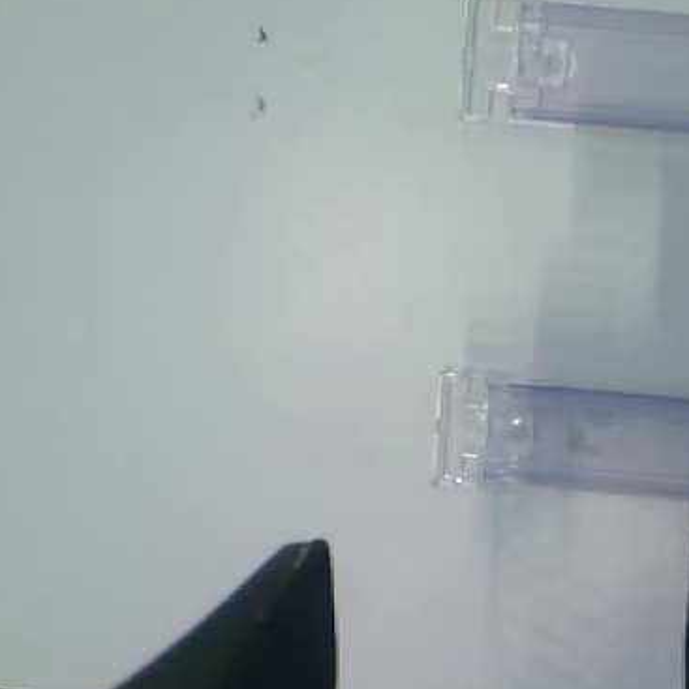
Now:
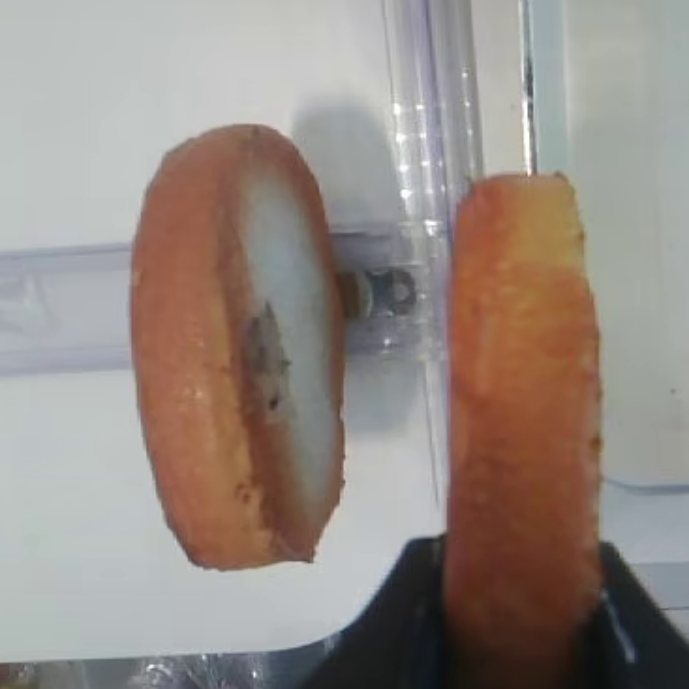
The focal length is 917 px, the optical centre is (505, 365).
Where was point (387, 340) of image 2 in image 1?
out of view
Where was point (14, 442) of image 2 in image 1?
[559, 544]
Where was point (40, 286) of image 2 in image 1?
[626, 419]
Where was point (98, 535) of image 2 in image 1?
[605, 637]
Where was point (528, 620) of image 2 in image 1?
moved
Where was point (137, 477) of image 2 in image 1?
[655, 592]
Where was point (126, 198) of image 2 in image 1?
out of view
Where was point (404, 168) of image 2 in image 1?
out of view
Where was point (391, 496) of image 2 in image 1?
out of view
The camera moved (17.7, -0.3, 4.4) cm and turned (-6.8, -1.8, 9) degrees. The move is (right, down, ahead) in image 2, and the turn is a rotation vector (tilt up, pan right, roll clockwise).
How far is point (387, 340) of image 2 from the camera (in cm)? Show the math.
Same point in image 1: out of view, so can't triangulate
Depth by eye ≈ 25.5 cm
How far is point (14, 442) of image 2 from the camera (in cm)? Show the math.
Same point in image 1: (559, 544)
Lens distortion: small
Without the rotation = (559, 544) rotated by (6.8, 1.8, -9) degrees = (605, 421)
Shift in x = 605 - 14 = 591 px
Pixels from centre = 605 - 505 = 100 px
Depth = (focal length * move right - pixels from centre * move ahead) / shift = (917 * 17.7 - 100 * 4.4) / 591 = (16230.9 - 440) / 591 = 15790.9 / 591 = 26.7 cm
